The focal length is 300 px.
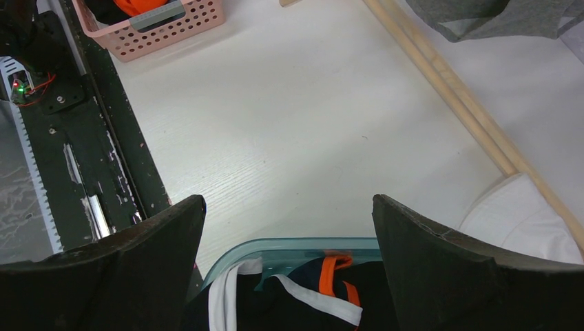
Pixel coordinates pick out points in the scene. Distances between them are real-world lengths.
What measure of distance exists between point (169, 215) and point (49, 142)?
490 mm

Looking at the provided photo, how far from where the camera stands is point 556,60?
1.634 feet

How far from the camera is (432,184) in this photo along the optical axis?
0.444 meters

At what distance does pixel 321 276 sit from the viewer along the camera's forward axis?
1.183 feet

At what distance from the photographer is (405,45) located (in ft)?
1.627

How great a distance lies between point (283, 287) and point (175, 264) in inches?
10.67

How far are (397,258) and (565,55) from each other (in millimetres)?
615

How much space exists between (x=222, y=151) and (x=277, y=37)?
22.4 cm

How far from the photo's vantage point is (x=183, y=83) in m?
0.495

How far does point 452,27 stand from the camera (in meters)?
0.336

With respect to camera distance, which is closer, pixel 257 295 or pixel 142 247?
pixel 142 247

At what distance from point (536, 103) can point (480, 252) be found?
0.546m

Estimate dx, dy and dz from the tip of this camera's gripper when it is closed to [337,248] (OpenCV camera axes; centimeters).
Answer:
(5.4, 7.6, 18.9)

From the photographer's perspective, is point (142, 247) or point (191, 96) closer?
point (142, 247)

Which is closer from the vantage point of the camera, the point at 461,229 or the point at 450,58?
the point at 461,229

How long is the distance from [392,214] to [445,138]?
1.314ft

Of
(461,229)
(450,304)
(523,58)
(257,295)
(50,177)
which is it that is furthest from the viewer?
(523,58)

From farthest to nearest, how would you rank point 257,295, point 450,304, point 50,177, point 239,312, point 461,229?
point 50,177 → point 461,229 → point 257,295 → point 239,312 → point 450,304

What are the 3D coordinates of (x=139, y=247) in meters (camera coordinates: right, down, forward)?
(-0.043, 0.023, 0.085)

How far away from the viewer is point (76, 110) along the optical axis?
0.480 metres

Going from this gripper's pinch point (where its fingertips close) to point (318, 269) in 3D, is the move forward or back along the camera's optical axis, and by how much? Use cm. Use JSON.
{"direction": "forward", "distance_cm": 21.8}

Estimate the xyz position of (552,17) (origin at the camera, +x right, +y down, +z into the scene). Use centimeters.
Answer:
(26.6, -15.2, 30.1)

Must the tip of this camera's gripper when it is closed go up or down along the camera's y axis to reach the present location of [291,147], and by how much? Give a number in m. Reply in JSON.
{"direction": "up", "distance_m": 0.046}

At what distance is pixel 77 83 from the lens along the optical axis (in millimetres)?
485

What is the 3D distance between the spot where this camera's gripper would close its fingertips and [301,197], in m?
0.294

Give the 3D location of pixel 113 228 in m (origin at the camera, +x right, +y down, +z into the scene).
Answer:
(-0.257, 0.090, 0.430)

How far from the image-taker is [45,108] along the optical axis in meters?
0.473
